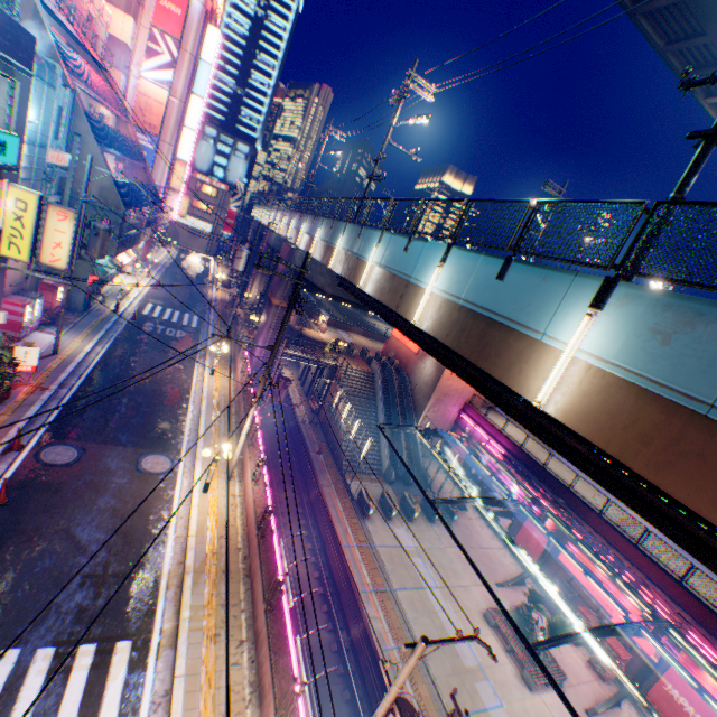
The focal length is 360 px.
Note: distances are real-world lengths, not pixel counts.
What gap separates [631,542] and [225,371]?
28188 mm

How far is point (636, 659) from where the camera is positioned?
2048cm

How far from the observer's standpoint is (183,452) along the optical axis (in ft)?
52.6

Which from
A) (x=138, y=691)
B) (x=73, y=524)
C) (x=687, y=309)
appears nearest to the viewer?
(x=687, y=309)

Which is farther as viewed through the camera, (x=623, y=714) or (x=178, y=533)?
(x=623, y=714)

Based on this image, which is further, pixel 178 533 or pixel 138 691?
pixel 178 533

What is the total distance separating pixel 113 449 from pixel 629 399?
17.0 m

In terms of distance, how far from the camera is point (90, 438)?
14625 mm

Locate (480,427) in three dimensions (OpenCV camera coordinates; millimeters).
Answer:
(11698, 6630, 34500)

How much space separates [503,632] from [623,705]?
7.35 metres

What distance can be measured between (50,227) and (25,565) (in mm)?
17496

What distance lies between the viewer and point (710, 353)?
186 inches

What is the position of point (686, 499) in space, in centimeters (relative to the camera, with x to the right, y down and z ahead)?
(421, 180, 460)

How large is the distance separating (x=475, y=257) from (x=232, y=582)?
1204 centimetres

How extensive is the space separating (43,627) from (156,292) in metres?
31.9

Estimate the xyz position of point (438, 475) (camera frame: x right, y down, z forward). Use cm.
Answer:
(802, 1172, 3588)

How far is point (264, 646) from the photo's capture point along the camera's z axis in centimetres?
923

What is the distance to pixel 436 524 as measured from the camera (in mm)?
28266

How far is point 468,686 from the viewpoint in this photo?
57.2 ft

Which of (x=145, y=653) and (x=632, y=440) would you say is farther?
(x=145, y=653)

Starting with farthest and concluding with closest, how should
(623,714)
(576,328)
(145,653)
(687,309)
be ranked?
(623,714), (145,653), (576,328), (687,309)

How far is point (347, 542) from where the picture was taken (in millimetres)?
22969

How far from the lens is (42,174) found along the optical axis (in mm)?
16969
